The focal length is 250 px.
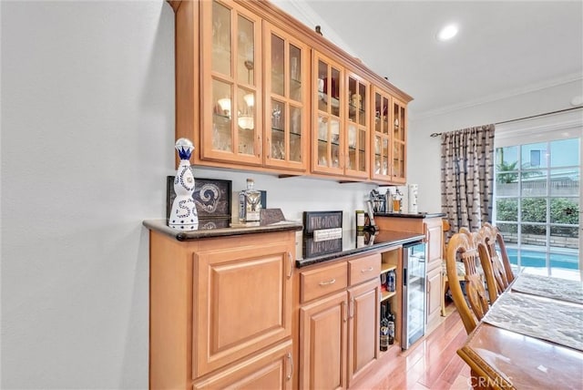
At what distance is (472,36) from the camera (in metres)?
2.14

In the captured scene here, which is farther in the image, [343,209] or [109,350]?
[343,209]

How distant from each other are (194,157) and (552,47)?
3.27 metres

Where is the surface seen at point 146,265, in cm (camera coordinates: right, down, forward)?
(-71, 35, 121)

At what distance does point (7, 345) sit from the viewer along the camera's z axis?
922mm

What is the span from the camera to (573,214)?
2686mm

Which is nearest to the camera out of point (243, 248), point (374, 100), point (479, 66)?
point (243, 248)

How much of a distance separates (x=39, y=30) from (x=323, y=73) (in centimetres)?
147

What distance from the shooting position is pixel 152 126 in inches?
48.9

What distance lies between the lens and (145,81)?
1.22 meters

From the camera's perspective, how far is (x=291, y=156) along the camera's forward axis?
154cm

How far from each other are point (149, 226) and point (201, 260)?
428 mm

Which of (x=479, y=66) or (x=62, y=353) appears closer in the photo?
(x=62, y=353)

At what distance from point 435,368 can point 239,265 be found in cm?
189

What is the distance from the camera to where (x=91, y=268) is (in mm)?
1079

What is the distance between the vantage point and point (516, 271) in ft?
9.90

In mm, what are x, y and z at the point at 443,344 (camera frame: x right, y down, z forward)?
(1334, 1318, 2176)

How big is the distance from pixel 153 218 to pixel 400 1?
7.19 feet

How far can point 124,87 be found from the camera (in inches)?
45.8

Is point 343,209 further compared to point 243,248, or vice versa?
point 343,209

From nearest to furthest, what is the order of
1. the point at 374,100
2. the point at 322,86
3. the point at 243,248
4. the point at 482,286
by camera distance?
the point at 243,248
the point at 482,286
the point at 322,86
the point at 374,100

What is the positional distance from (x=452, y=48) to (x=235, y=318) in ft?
9.37

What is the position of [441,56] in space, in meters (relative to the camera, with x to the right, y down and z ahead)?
(1.48, -1.36, 2.44)
